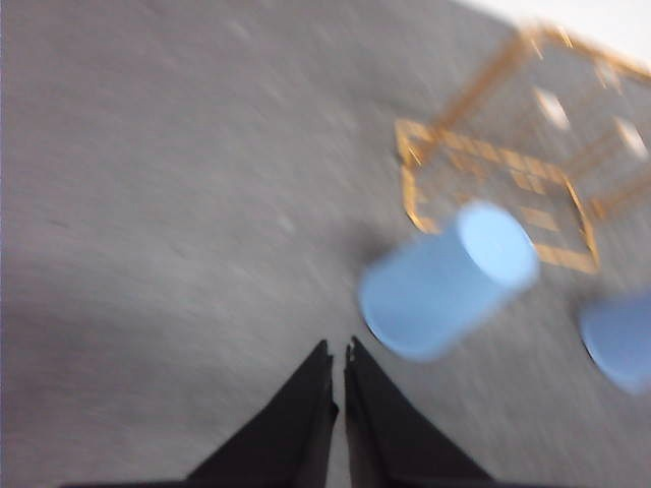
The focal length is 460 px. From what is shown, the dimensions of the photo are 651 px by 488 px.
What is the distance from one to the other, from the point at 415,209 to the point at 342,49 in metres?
0.216

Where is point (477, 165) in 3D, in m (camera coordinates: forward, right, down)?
(0.503, 0.151, -0.085)

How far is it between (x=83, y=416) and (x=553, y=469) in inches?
12.74

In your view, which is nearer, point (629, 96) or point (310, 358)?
point (310, 358)

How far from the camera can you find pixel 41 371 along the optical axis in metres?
0.252

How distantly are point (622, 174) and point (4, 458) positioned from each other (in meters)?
0.701

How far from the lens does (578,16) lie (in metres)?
0.732

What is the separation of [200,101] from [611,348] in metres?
0.420

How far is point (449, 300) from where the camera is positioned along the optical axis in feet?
0.961

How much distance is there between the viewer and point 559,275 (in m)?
0.465

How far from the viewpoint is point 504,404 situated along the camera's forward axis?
36.1cm

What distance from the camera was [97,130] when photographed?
13.52 inches

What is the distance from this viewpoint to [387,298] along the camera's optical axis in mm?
332

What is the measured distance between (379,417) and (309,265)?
0.895ft

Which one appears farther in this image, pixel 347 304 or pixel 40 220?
pixel 347 304

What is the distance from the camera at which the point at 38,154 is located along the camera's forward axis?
0.316 meters

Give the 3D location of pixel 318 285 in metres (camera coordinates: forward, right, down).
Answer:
(0.351, -0.015, 0.032)

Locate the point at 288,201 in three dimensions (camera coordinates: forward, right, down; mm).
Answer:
(379, -41, -34)

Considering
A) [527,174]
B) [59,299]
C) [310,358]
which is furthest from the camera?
[527,174]

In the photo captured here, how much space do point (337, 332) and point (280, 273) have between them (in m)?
0.060

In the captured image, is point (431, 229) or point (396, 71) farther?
point (396, 71)

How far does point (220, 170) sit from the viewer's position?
36.8 centimetres

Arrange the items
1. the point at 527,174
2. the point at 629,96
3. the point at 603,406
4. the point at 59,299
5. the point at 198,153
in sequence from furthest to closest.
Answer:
the point at 629,96 > the point at 527,174 > the point at 603,406 > the point at 198,153 > the point at 59,299
